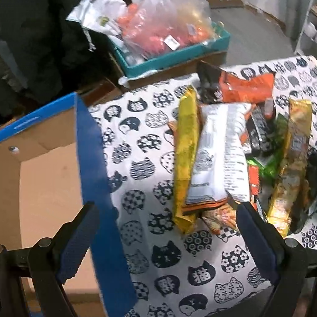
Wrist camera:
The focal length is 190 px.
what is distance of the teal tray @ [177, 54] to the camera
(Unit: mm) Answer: 459
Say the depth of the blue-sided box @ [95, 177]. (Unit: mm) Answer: 241
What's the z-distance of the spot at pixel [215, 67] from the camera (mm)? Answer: 287
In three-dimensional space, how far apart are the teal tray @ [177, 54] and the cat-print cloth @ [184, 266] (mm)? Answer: 490
